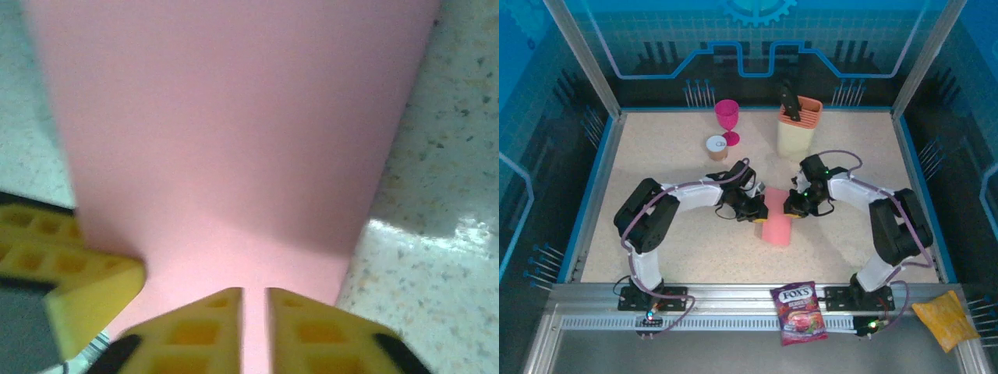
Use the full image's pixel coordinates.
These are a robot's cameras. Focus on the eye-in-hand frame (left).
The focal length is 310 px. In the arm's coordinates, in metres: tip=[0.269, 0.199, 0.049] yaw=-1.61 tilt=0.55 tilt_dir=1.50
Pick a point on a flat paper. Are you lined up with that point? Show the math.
Flat paper: pixel (234, 141)
Spot straight below the gripper: (292, 256)
Gap right in the image: about -0.019 m
Gap up in the image: about 0.043 m
Image right, in the arm's axes = (cos(yaw), sin(yaw)) = (cos(-1.61), sin(-1.61)) = (-0.039, -0.999)
Image up, in the arm's axes = (-sin(yaw), cos(yaw)) = (0.999, -0.039)
Move = gap right * image right + gap up * image up = -0.019 * (-0.039, -0.999) + 0.043 * (0.999, -0.039) = (0.044, 0.017) m
Goal = tip + move = (0.269, 0.199) + (0.044, 0.017) = (0.313, 0.216) m
Distance to move = sqrt(0.044^2 + 0.017^2) = 0.047 m
Lined up (within 0.02 m)? 0.047 >= 0.02, so no
